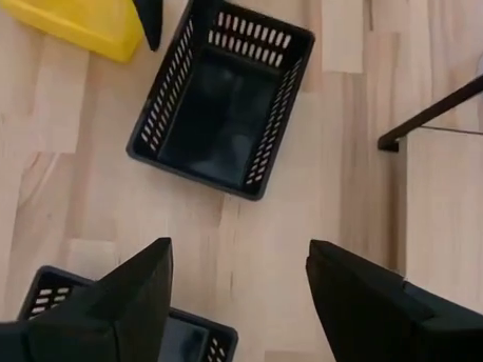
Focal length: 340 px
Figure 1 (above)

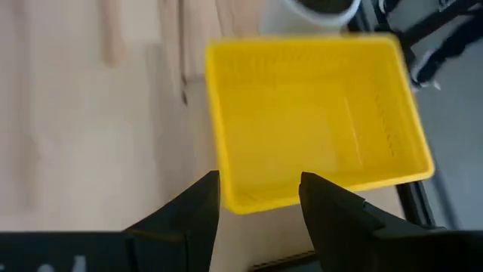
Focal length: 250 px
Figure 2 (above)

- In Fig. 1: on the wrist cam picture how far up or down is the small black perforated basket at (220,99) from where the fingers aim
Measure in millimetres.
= up: 22
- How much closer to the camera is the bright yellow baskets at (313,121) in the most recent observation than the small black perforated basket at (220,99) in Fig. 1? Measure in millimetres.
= 93
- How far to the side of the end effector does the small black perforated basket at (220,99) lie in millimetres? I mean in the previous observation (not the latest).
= left: 3
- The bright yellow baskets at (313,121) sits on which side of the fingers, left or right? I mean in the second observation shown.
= right
